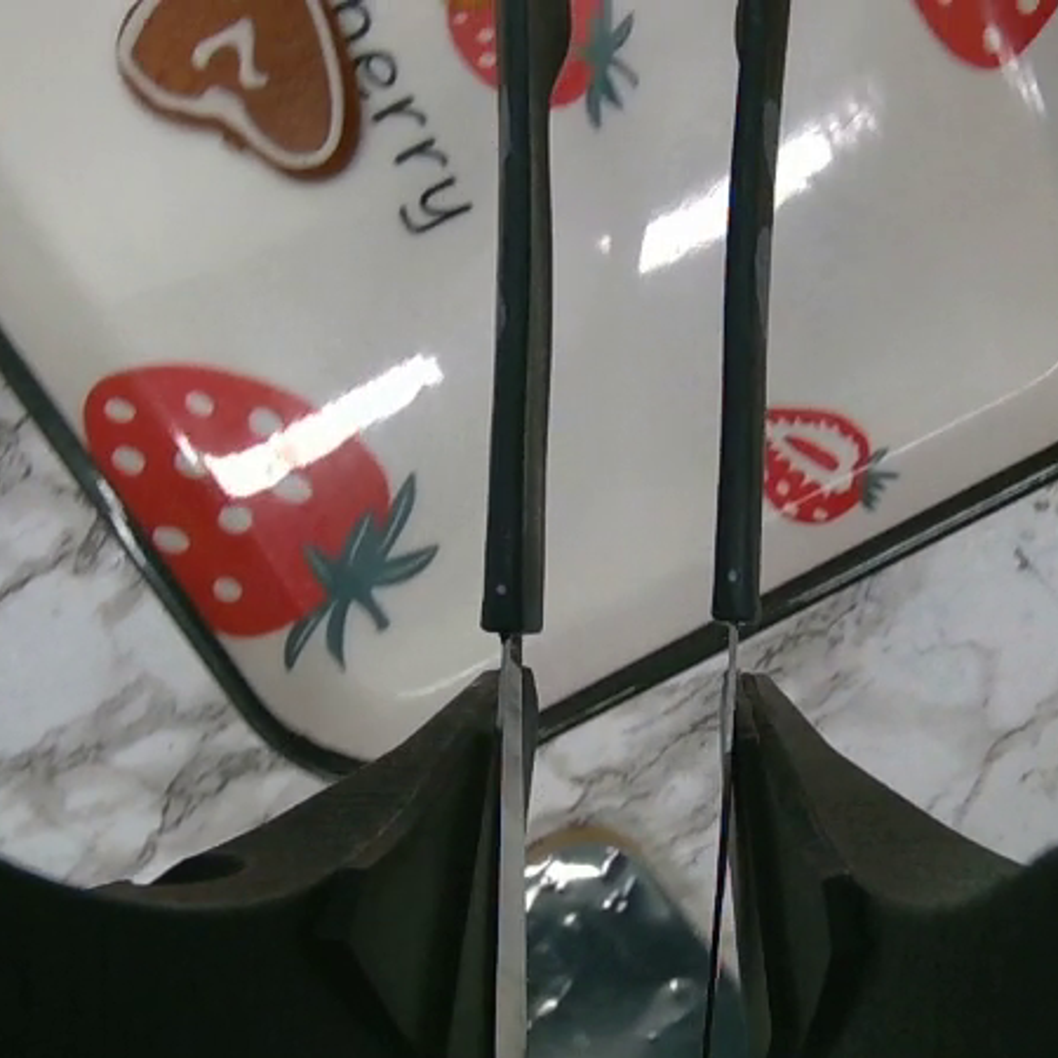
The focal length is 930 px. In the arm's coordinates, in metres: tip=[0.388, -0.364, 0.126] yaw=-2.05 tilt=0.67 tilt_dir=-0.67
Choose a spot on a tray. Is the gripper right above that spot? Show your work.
Tray: at (203, 217)
Spot straight below the gripper: (586, 566)
Offset right in the picture: about -0.087 m
Offset up in the picture: about 0.085 m
Picture right, in the arm's axes = (cos(yaw), sin(yaw)) = (cos(-2.05), sin(-2.05)) = (-0.461, -0.887)
Picture up, in the arm's axes = (-sin(yaw), cos(yaw)) = (0.887, -0.461)
Move = offset right * picture right + offset up * picture up = -0.087 * (-0.461, -0.887) + 0.085 * (0.887, -0.461) = (0.116, 0.038) m
Goal = tip + move = (0.388, -0.364) + (0.116, 0.038) = (0.504, -0.326) m
Length of the move = sqrt(0.116^2 + 0.038^2) = 0.122 m
Lined up (within 0.02 m)? 0.122 >= 0.02, so no
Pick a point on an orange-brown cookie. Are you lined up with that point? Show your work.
Orange-brown cookie: at (255, 71)
Spot straight below the gripper: (586, 566)
Offset right in the picture: about -0.071 m
Offset up in the picture: about 0.115 m
Picture right, in the arm's axes = (cos(yaw), sin(yaw)) = (cos(-2.05), sin(-2.05)) = (-0.461, -0.887)
Picture up, in the arm's axes = (-sin(yaw), cos(yaw)) = (0.887, -0.461)
Move = offset right * picture right + offset up * picture up = -0.071 * (-0.461, -0.887) + 0.115 * (0.887, -0.461) = (0.135, 0.010) m
Goal = tip + move = (0.388, -0.364) + (0.135, 0.010) = (0.523, -0.354) m
Length of the move = sqrt(0.135^2 + 0.010^2) = 0.135 m
Lined up (within 0.02 m)? 0.135 >= 0.02, so no
